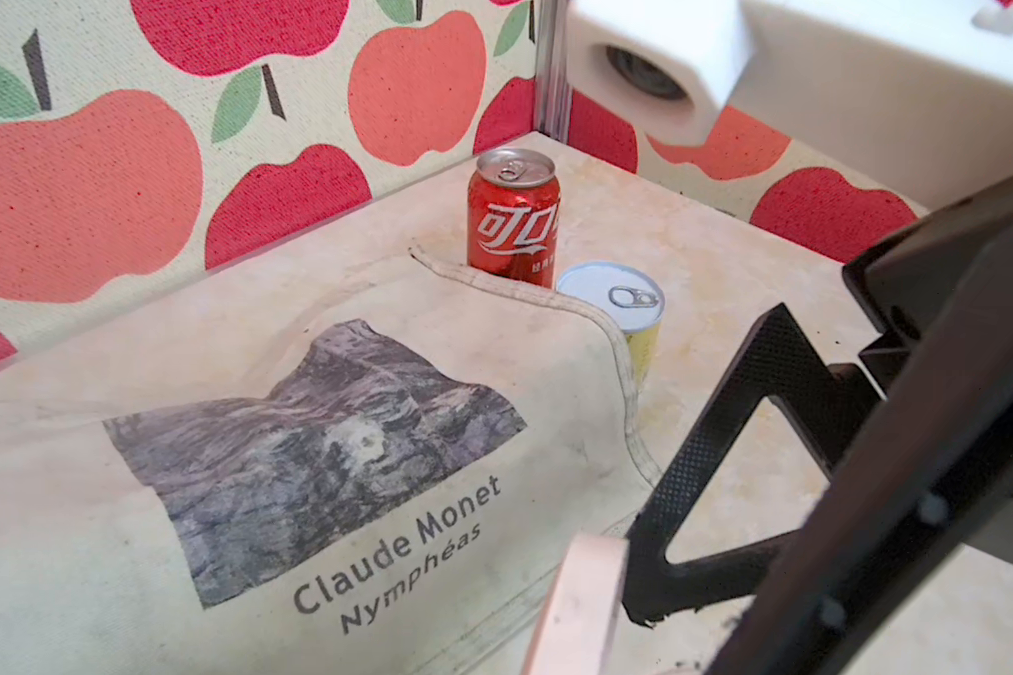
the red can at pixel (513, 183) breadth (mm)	60
